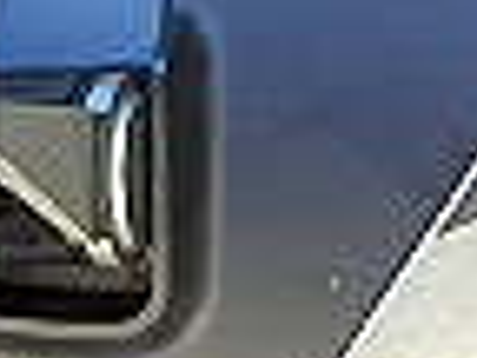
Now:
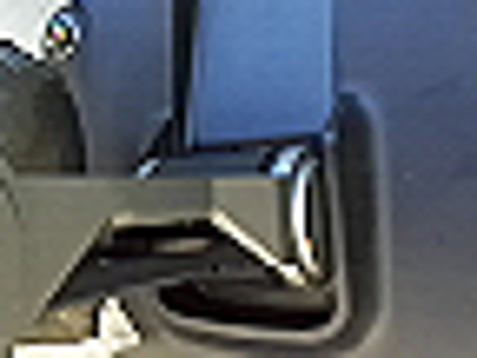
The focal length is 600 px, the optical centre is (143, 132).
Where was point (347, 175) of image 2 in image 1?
[176, 119]
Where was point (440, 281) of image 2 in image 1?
[280, 257]
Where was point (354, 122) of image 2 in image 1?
[188, 50]
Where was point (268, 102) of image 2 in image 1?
[73, 20]
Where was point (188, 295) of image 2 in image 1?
out of view
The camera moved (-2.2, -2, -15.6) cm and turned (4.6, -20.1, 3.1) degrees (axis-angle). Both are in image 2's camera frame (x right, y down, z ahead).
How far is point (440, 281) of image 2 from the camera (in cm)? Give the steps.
Same point in image 1: (280, 257)
Lens distortion: small
With the camera's turn undone = (280, 257) rotated by (-4.6, 20.1, -3.1) degrees = (548, 319)
Disparity in x = 548 - 440 = 108 px
Pixels from centre = 548 - 143 = 405 px
Depth = (focal length · move right - pixels from centre · move ahead) / disparity = (600 · (-2.2) - 405 · (-15.6)) / 108 = (-1320 - (-6318)) / 108 = 4998 / 108 = 46.3 cm
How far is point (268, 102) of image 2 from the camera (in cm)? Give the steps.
Same point in image 1: (73, 20)
Lens distortion: small
With the camera's turn undone = (73, 20) rotated by (-4.6, 20.1, -3.1) degrees = (281, 66)
Disparity in y = 66 - 102 = -36 px
Pixels from centre = 66 - 132 = -66 px
Depth = (focal length · move down - pixels from centre · move ahead) / disparity = (600 · (-2) - (-66) · (-15.6)) / (-36) = (-1200 - 1029.6) / (-36) = -2229.6 / (-36) = 61.9 cm
